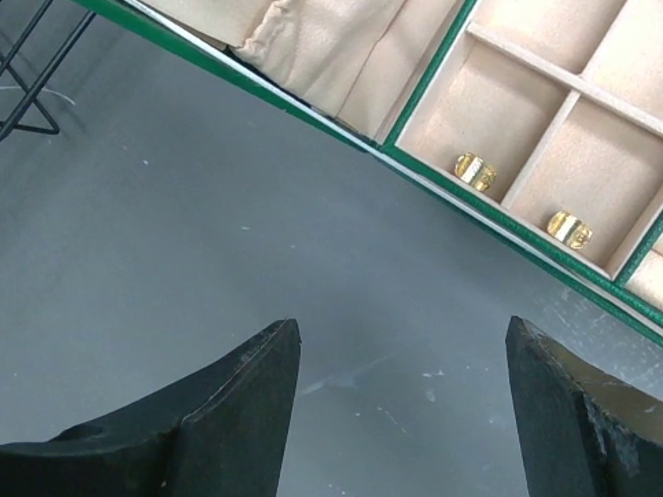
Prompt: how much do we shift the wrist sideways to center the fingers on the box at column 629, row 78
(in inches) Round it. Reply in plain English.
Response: From here, 3 inches to the right.

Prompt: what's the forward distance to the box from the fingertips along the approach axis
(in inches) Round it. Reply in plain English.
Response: It's 3 inches.

